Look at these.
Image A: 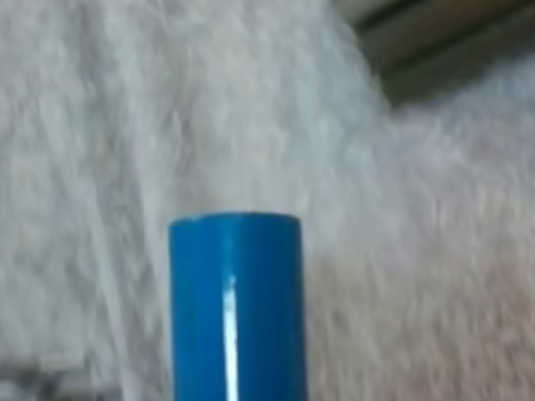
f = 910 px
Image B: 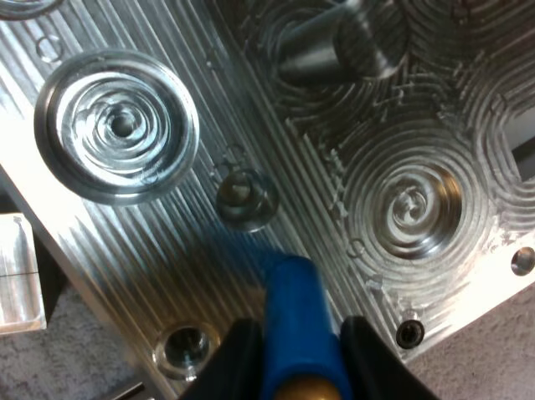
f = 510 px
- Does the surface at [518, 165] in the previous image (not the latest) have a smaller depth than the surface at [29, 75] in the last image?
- Nope.
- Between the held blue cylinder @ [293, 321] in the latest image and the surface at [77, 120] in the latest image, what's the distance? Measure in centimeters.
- 7.9 centimetres.
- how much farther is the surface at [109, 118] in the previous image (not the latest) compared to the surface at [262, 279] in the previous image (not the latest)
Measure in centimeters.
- 11.1 centimetres.
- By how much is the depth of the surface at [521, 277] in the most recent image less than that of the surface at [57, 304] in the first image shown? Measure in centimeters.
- 3.2 centimetres.
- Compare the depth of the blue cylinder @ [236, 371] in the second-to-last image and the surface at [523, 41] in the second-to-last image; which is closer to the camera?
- The blue cylinder @ [236, 371] in the second-to-last image.
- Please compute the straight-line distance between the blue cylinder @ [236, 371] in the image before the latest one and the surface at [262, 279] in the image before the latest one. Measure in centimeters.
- 1.1 centimetres.
